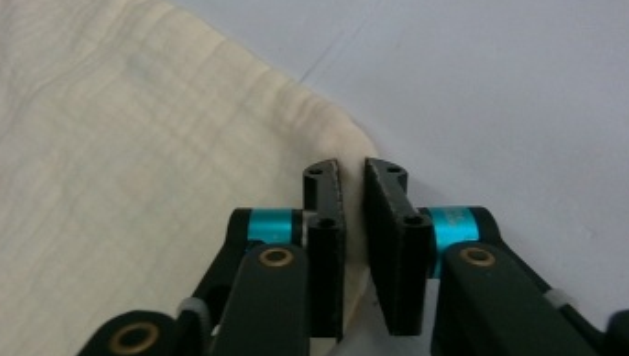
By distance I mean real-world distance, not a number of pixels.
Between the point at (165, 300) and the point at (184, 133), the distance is 5.6 centimetres.
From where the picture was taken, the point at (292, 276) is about 6.3 centimetres away.
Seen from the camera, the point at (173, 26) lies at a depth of 15.4 centimetres.
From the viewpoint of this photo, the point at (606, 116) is 11.0 centimetres away.
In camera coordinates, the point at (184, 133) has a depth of 13.6 centimetres.
